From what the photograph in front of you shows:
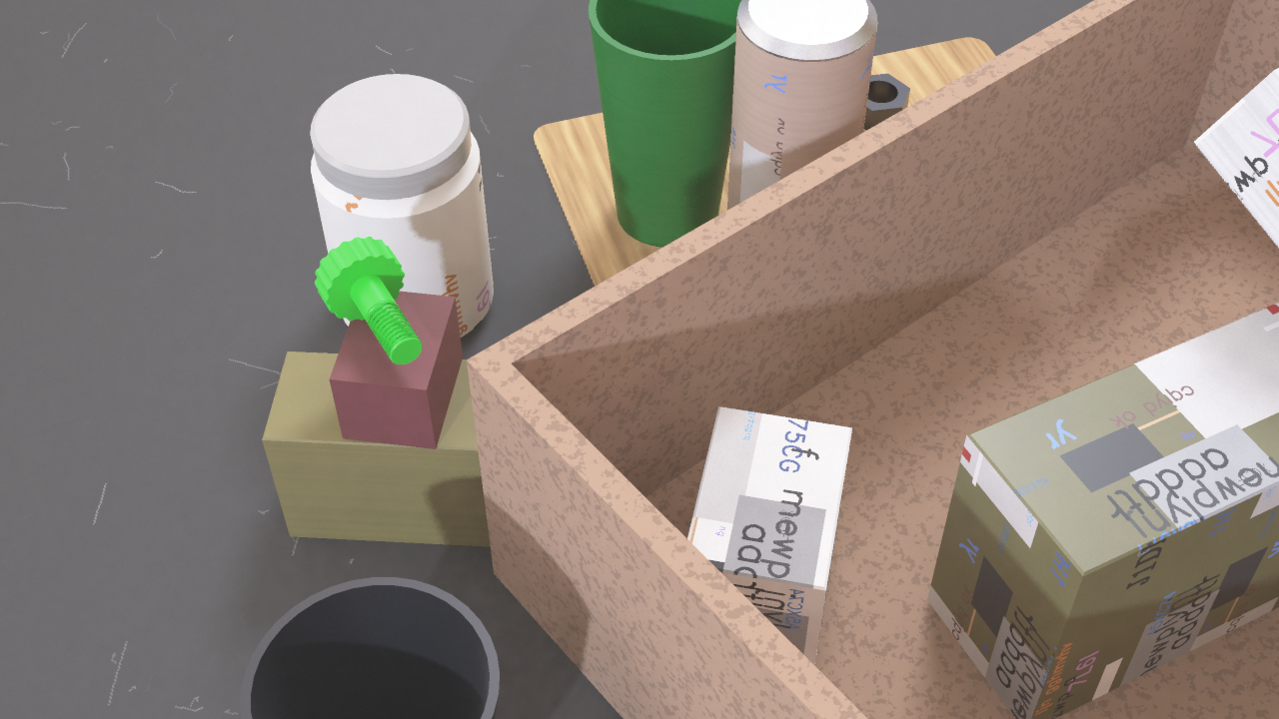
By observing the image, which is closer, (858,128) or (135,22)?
(858,128)

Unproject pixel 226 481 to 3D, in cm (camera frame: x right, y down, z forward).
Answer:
(-16.1, 4.8, 62.5)

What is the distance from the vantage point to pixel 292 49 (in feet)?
2.641

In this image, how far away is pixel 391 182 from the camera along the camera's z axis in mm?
595

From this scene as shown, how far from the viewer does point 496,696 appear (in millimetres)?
474

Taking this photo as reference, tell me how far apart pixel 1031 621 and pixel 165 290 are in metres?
0.395

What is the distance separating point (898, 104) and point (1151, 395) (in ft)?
0.889

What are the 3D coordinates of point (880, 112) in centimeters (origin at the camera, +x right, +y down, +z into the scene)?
(11.3, -11.6, 75.0)

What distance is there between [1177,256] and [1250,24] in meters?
0.103

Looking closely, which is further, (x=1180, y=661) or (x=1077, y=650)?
(x=1180, y=661)

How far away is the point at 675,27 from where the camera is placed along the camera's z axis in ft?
2.230

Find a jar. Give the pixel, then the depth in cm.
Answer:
[407, 185], 59.8 cm

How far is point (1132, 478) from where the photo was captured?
49.7cm

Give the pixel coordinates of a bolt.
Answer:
(369, 294)

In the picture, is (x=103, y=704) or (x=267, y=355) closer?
(x=103, y=704)

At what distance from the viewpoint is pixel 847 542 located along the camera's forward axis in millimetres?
599

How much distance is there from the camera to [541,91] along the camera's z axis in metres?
0.782

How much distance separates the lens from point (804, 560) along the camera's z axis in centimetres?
52.0

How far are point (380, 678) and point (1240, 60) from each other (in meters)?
0.455
